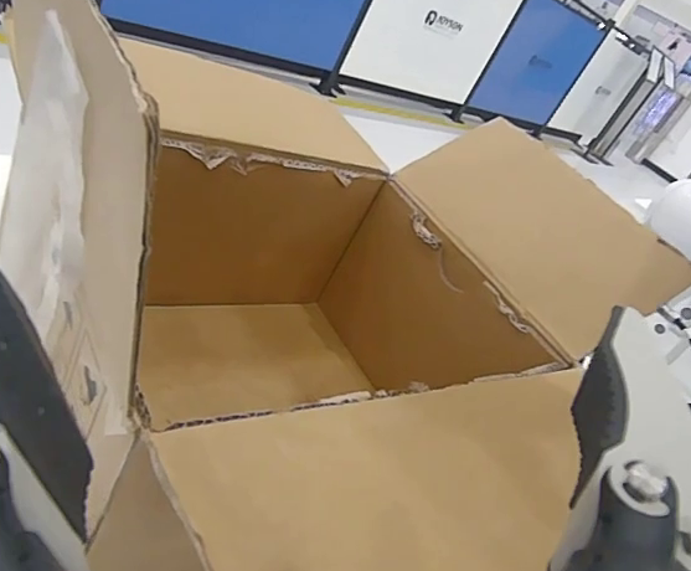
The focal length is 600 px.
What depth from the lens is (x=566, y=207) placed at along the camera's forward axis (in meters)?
0.467

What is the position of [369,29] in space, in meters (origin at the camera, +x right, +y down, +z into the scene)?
(0.139, -1.508, 3.477)

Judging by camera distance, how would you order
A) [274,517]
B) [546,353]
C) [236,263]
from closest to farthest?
[274,517] < [546,353] < [236,263]

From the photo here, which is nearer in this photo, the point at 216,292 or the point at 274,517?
the point at 274,517

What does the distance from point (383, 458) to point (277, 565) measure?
69mm

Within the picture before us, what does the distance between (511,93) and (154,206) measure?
4.582 meters

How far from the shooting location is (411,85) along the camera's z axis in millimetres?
3989

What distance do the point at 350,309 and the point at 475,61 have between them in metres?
4.065

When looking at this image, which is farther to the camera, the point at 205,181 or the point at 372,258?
the point at 372,258

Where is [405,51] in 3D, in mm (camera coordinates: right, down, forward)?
(376, -1479, 3756)

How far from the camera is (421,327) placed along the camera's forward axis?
19.49 inches

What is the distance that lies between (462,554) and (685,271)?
0.313 m

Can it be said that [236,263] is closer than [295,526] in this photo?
No

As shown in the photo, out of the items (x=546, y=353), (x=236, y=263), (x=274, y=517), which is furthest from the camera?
(x=236, y=263)

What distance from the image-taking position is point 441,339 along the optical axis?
0.481 meters

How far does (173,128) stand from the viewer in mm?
400

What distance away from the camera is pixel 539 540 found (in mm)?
235

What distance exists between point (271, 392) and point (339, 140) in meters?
0.226

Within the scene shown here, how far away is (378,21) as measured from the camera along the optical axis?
3482mm

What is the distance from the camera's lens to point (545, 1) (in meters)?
4.082

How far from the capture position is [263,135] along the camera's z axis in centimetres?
45.9

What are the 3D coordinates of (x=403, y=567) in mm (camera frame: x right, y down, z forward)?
(20, 95, 199)

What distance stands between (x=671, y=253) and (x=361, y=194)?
0.241 metres
